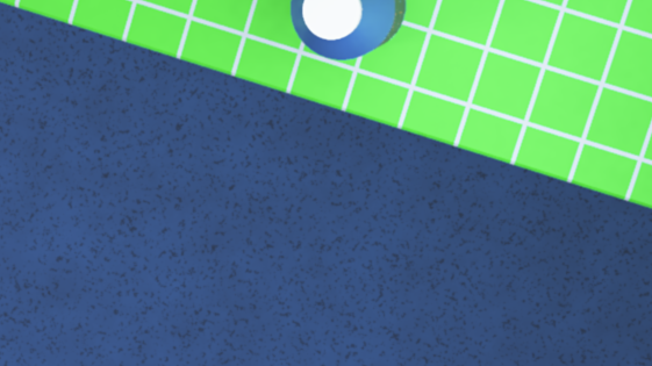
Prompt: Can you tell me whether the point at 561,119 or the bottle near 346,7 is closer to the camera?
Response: the bottle near 346,7

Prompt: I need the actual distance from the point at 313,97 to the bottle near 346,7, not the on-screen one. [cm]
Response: 19.5 centimetres

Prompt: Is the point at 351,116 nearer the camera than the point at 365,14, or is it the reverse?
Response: the point at 365,14

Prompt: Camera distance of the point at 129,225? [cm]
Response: 184.6 centimetres

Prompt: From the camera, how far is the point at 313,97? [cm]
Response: 108.9 centimetres

